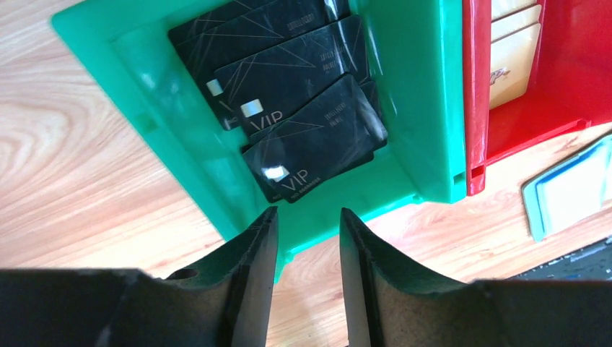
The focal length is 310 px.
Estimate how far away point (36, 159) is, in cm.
17.5
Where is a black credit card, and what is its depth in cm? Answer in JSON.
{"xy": [332, 133], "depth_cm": 20.8}
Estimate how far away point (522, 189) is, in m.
0.304
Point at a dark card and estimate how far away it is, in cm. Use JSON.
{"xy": [277, 79], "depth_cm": 17.6}
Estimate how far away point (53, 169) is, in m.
0.181
